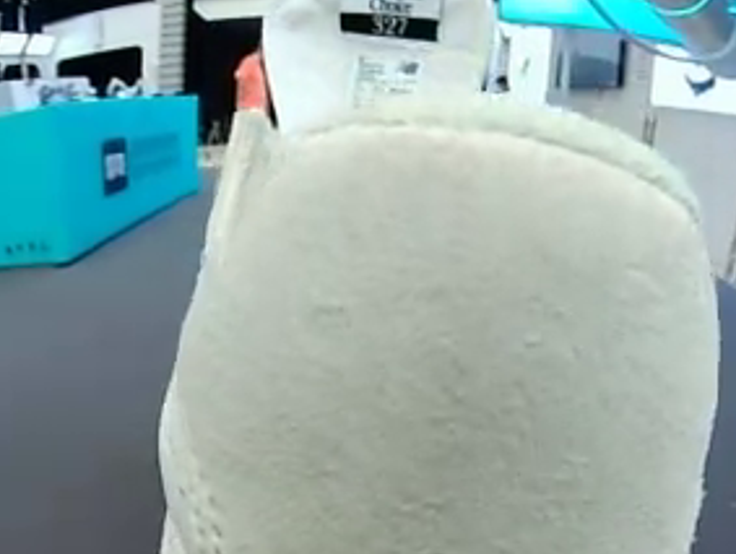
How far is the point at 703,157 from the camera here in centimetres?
359.7

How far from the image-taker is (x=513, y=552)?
1.56 inches

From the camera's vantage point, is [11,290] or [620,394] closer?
[620,394]

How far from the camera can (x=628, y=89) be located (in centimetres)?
448.9

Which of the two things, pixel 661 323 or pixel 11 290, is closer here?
pixel 661 323

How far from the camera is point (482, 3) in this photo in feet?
0.512

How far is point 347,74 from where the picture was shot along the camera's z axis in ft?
0.604

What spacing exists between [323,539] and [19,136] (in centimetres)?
47.1

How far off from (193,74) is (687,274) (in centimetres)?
579.1

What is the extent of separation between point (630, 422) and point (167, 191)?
2.217ft

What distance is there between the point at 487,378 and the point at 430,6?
160 mm

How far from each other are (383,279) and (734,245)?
4.127 metres

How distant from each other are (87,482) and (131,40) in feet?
19.655

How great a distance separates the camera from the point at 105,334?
0.291 m

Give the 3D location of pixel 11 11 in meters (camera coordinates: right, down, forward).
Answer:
(-3.907, -3.319, 4.778)

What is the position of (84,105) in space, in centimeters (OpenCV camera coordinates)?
(-24.5, -16.6, 42.8)

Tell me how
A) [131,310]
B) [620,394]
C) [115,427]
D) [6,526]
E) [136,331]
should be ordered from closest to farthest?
[620,394] < [6,526] < [115,427] < [136,331] < [131,310]

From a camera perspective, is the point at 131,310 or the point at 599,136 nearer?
the point at 599,136

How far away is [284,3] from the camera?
0.173m

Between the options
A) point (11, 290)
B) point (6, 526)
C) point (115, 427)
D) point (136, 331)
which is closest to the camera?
point (6, 526)

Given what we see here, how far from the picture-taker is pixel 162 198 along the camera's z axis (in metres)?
0.635

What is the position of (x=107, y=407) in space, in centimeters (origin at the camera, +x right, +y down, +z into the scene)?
(-11.5, 5.2, 21.9)

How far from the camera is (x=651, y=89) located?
13.649 ft
